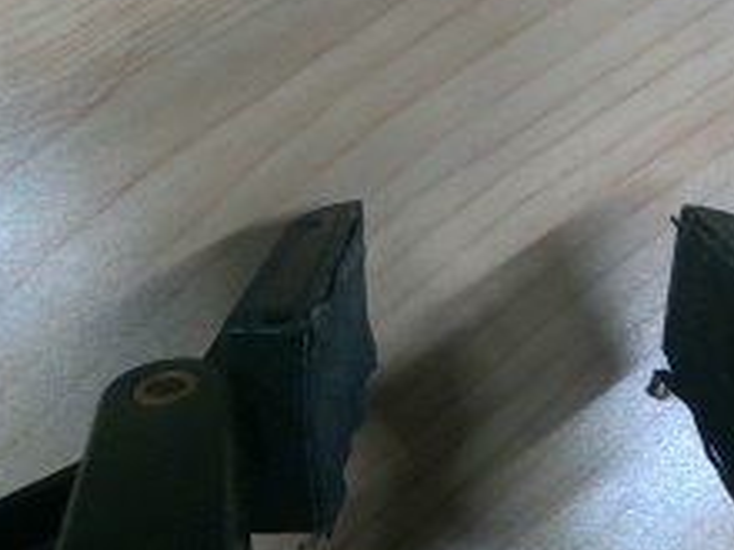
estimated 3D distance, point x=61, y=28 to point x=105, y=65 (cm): 1
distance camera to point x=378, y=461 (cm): 11
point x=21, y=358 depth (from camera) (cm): 11
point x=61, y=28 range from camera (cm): 12
